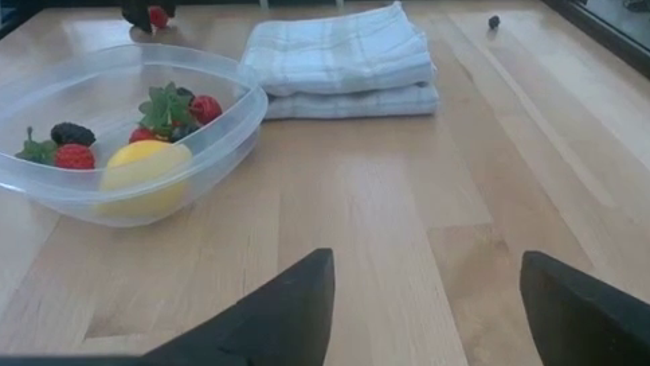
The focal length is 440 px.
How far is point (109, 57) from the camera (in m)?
0.358
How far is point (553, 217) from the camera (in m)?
0.291
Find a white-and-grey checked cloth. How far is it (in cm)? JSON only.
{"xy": [357, 53], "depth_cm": 38.0}
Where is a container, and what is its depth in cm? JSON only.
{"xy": [86, 93], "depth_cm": 34.9}
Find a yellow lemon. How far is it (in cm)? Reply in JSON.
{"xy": [164, 155], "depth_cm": 25.1}
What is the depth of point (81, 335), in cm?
21.6
